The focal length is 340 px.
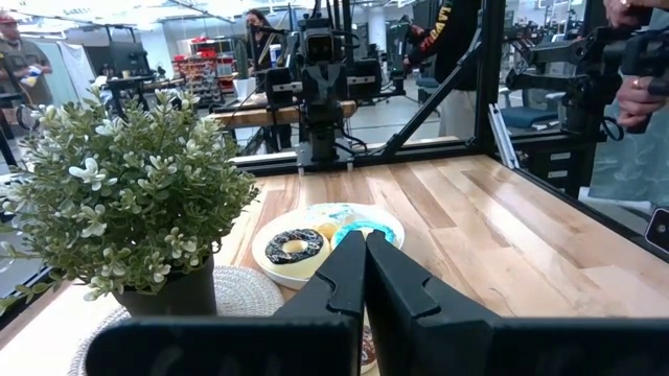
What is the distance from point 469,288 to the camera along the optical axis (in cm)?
35.7

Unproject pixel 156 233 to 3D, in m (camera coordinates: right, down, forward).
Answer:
(-0.122, 0.029, 0.227)

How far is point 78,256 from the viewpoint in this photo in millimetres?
217

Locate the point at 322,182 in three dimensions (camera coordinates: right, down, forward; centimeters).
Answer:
(-3.0, -1.8, 69.7)

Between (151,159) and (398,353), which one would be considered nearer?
(398,353)

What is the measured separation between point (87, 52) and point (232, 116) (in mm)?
2954

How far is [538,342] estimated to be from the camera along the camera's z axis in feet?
0.117

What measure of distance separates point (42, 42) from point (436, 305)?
460.7 centimetres

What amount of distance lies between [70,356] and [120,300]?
11.8cm

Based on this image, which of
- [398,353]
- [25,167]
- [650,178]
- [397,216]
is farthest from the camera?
[650,178]

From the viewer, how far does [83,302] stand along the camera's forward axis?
0.392 meters

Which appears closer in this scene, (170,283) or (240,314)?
(170,283)

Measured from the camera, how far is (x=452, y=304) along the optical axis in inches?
2.45

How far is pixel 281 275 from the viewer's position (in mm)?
377

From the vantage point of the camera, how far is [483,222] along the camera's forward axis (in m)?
0.482

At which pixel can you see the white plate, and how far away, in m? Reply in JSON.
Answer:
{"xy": [274, 274], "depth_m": 0.383}

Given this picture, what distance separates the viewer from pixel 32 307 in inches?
15.41

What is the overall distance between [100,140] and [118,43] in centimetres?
427.4
